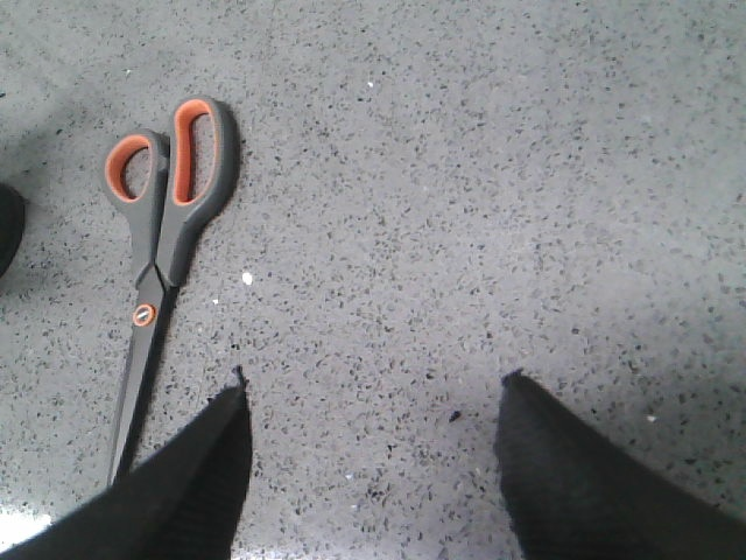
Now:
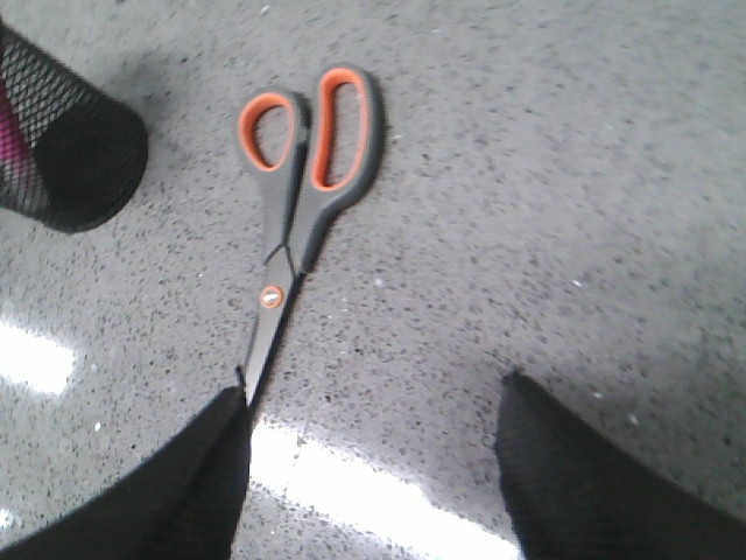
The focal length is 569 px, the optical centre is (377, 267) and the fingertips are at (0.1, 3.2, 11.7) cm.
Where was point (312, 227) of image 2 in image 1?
[176, 240]
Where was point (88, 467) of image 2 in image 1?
out of view
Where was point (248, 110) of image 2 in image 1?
[114, 154]
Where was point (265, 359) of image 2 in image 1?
[143, 377]
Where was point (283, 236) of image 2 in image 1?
[151, 255]
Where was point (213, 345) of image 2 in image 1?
[96, 380]
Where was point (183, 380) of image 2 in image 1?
[70, 423]
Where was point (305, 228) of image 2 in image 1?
[171, 242]
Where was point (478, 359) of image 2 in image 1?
[344, 322]
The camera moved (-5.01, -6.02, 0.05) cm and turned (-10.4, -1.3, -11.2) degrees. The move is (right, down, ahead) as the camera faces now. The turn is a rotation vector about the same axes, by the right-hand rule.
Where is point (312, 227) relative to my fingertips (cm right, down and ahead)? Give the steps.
Match in image 1: (176, 240)
Lens distortion: small
Without the rotation = (176, 240) rotated by (10.4, 1.3, 11.2) degrees = (204, 97)
Parallax in y = 97 − 227 = -130 px
Pixels from centre = 97 − 267 = -170 px
Depth = (focal length × move down − pixels from centre × move ahead) ÷ parallax = (569 × (-6.02) − (-170) × 0.05) ÷ (-130) = (-3425.38 − (-8.5)) ÷ (-130) = -3416.88 ÷ (-130) = 26.3 cm
Right of the camera = (x − centre x) × depth ÷ focal length = (312 − 377) × 26.3 ÷ 569 = -3.0 cm
Down from the camera = (y − centre y) × depth ÷ focal length = (227 − 267) × 26.3 ÷ 569 = -1.8 cm
From the fingertips = (right, down, depth) − fingertips = (-3.0, -1.8, 26.3) − (0.1, 3.2, 11.7) = (-3.1, -5.0, 14.6) cm
Is that point where the fingertips would close? no
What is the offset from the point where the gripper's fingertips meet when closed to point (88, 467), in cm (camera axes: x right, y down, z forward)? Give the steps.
Match in image 1: out of view, so can't triangulate
Depth by eye ≈ 27.8 cm
Right of the camera ≈ -14.0 cm
Down from the camera ≈ 9.6 cm
From the fingertips = (right, down, depth) − fingertips = (-14.0, 9.6, 27.8) − (0.1, 3.2, 11.7) = (-14.1, 6.4, 16.1) cm
Is that point where the fingertips would close? no
